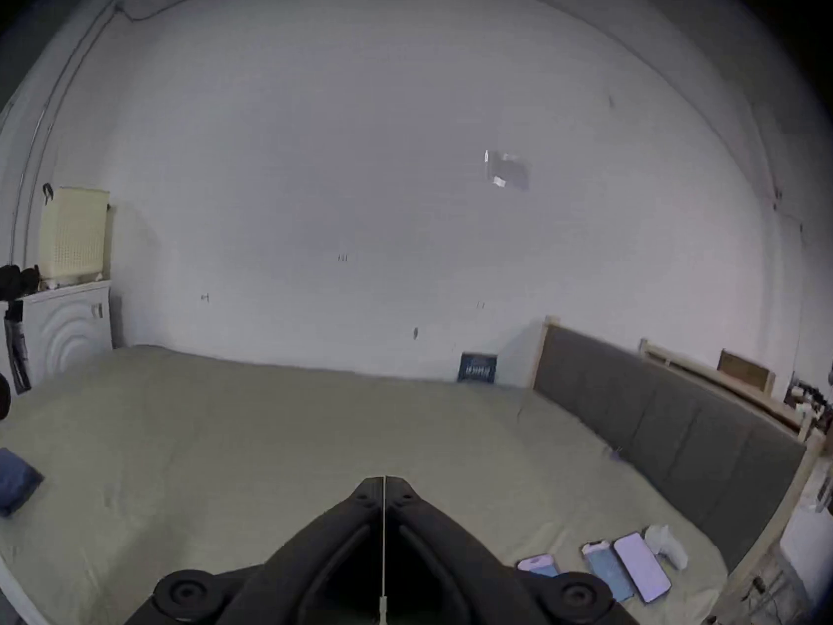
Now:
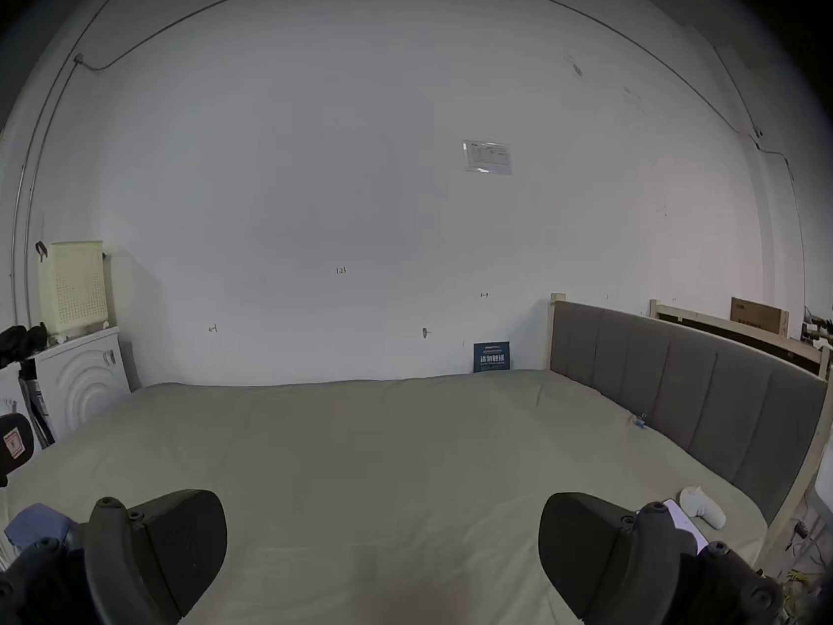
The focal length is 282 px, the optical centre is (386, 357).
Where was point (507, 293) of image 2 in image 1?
[502, 308]
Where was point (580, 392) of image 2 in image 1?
[559, 417]
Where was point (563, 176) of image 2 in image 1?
[577, 204]
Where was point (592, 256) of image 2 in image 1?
[592, 286]
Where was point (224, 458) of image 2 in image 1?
[196, 428]
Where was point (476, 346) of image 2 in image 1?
[464, 355]
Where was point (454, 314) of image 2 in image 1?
[447, 320]
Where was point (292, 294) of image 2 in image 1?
[290, 275]
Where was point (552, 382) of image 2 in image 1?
[534, 402]
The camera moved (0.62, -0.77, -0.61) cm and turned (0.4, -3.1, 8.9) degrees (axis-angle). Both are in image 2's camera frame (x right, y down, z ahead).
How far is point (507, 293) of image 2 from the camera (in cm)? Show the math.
In image 1: (502, 308)
Lens distortion: too large to triangulate
Depth ≈ 114.7 cm
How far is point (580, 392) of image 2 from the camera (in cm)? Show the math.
In image 1: (559, 417)
Lens distortion: too large to triangulate
Depth ≈ 79.8 cm
